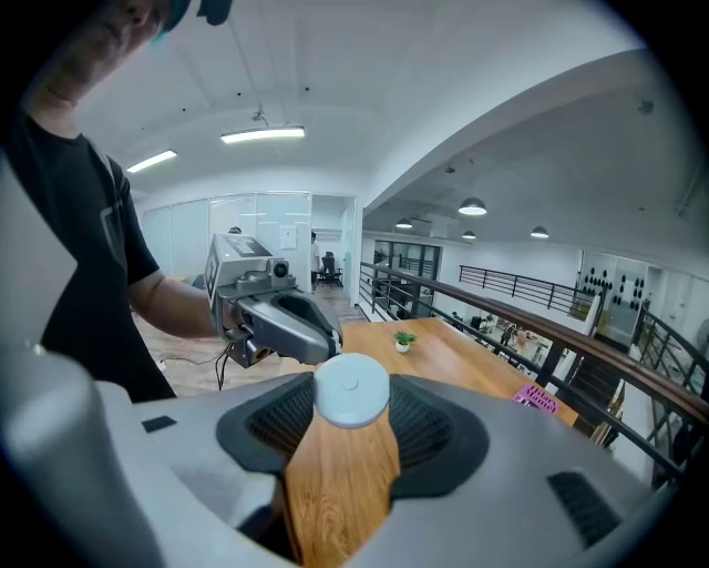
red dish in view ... False
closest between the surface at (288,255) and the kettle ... Kettle not found
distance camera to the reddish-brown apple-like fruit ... No reddish-brown apple-like fruit in this image
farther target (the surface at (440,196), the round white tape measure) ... The surface at (440,196)
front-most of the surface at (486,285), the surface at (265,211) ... The surface at (265,211)
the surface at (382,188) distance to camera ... 7.7 feet
